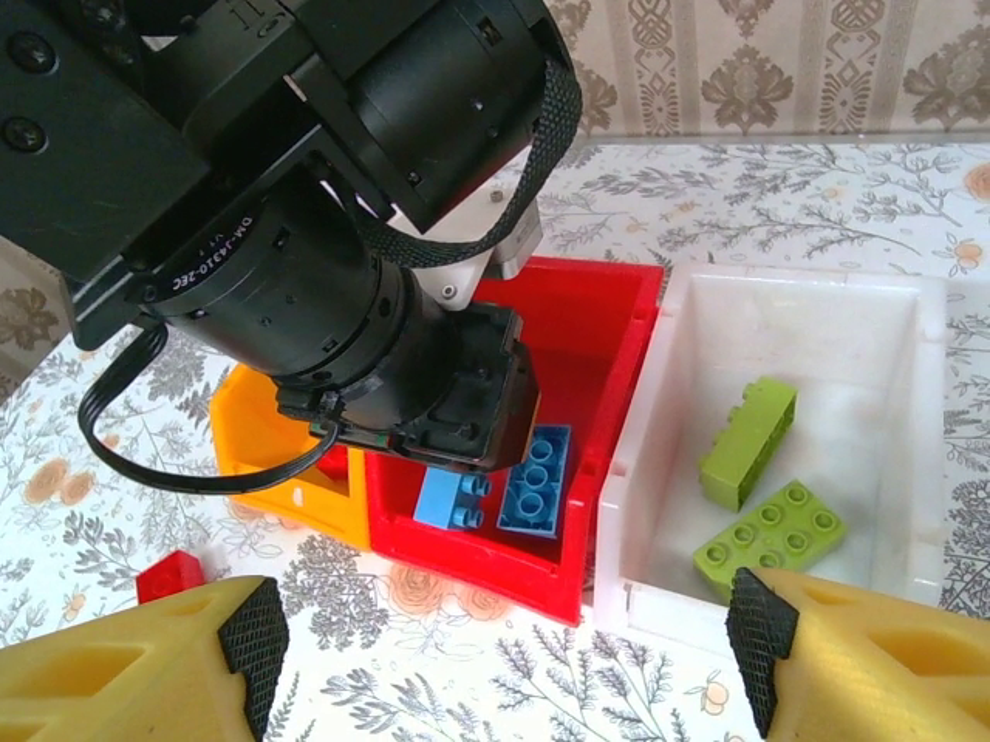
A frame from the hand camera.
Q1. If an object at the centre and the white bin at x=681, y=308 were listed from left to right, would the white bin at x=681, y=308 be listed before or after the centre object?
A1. After

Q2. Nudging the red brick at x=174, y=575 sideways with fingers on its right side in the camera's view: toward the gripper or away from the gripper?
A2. Away from the gripper

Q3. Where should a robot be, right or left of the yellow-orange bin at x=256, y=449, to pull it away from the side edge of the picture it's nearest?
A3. Right

